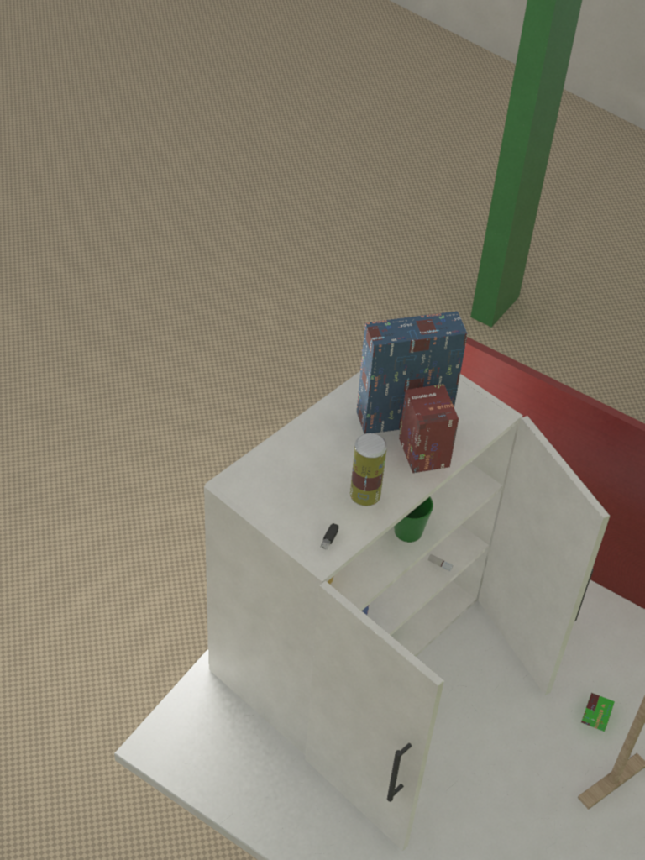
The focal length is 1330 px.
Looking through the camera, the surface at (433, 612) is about 2.80 m away.
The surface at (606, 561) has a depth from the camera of 3.05 m.
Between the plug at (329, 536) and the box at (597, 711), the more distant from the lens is the box.
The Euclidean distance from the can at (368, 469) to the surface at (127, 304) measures 2.35 m.
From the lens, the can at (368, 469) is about 2.19 m away.
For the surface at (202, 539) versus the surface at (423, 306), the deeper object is the surface at (423, 306).
